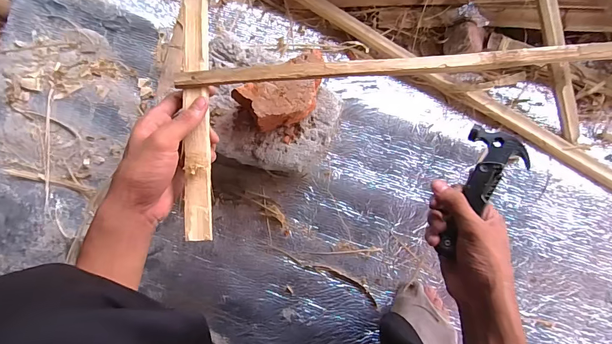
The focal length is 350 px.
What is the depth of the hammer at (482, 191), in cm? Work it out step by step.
Edge pixels: (484, 128), (445, 257)
True size parallel to the image plane ≈ 15.1 cm
Size in pixels = √((484 − 445)² + (257 − 128)²) = 135 px
Depth = focal length × true size / size in pixels = 350 × 15.1 / 135 = 39.1 cm
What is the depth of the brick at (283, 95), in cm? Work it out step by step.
Edge pixels: (234, 100), (322, 54)
True size parallel to the image plane ≈ 11.9 cm
Size in pixels = √((322 − 234)² + (100 − 54)²) = 99 px
Depth = focal length × true size / size in pixels = 350 × 11.9 / 99 = 42.1 cm
